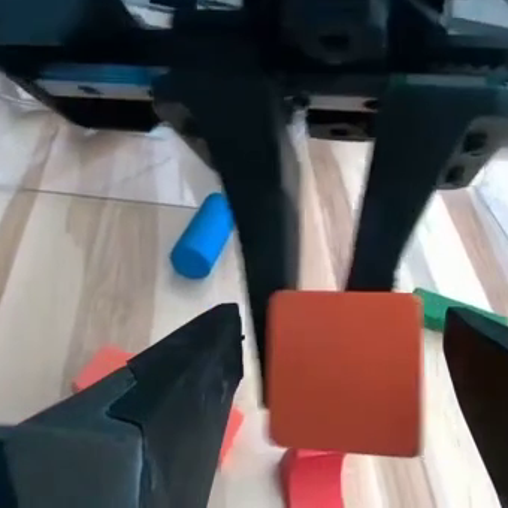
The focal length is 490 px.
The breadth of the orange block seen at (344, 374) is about 1.1 inches.
